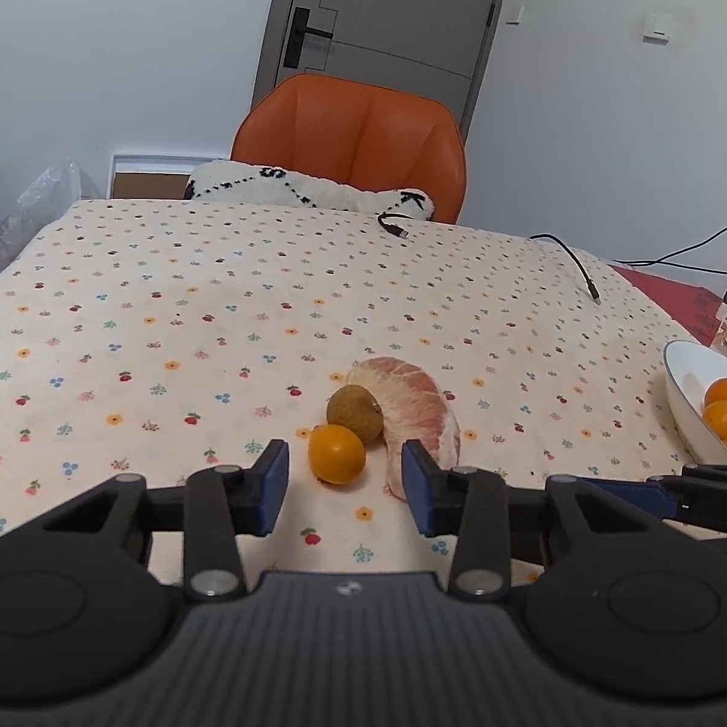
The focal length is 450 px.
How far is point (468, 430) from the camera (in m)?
0.236
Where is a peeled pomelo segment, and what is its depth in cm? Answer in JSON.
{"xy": [417, 417], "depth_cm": 21.3}
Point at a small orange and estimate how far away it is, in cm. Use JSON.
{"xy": [336, 455], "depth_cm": 18.2}
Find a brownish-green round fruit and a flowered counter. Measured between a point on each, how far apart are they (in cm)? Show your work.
Brownish-green round fruit: pixel (354, 412), depth ≈ 20.3 cm
Flowered counter: pixel (207, 302), depth ≈ 29.0 cm
Offset in the image plane ≈ 11.3 cm
Depth offset = 29.0 − 20.3 = 8.7 cm
Straight-line distance = √(offset in the image plane² + depth offset²) = √(11.3² + 8.7²) = 14.3 cm
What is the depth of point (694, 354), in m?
0.326
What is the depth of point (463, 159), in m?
0.841
